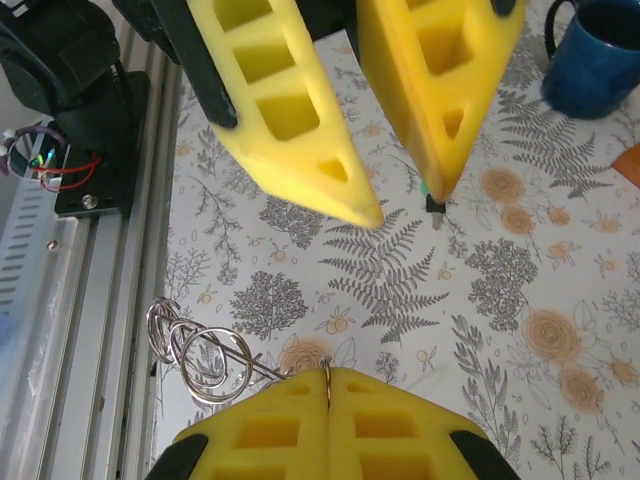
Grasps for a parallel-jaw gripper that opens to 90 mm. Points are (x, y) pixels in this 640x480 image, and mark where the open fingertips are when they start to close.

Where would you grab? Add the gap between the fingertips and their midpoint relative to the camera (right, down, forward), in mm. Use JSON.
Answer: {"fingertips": [[144, 325], [260, 378]], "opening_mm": 89, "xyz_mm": [-81, 73, 256]}

